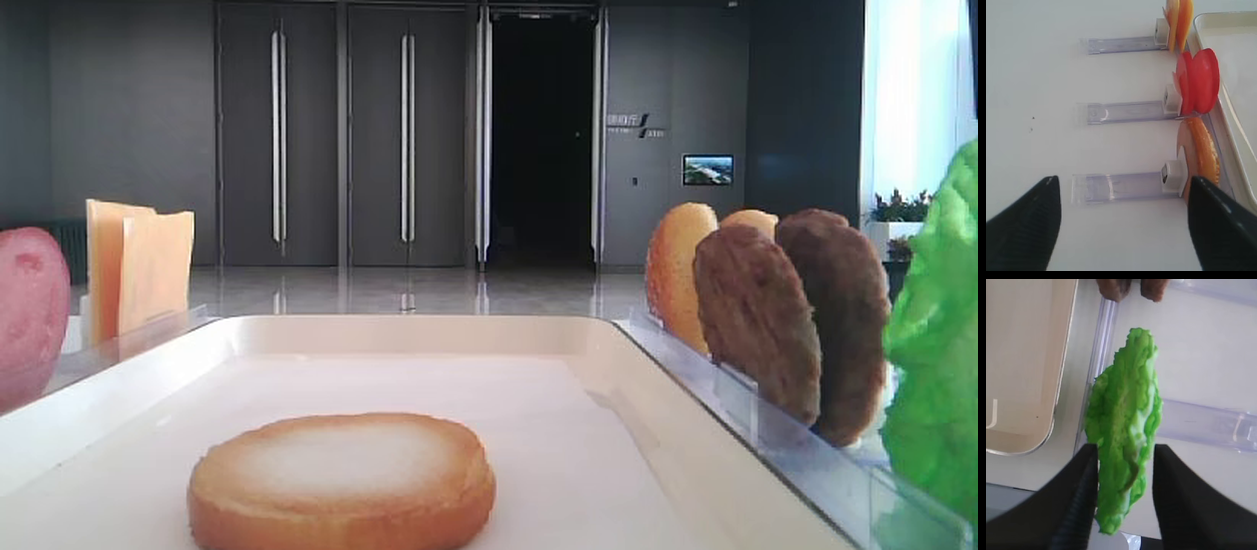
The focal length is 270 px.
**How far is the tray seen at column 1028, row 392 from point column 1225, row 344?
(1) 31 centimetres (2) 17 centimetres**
2

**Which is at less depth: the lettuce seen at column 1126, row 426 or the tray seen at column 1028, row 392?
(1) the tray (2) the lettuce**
2

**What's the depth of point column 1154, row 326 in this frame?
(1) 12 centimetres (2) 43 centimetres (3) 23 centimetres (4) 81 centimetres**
3

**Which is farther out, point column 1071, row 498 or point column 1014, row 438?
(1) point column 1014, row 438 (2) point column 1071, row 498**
1

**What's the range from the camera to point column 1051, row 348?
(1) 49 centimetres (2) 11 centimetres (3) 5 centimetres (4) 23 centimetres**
4

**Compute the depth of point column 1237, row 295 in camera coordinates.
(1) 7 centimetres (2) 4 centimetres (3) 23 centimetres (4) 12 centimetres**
3

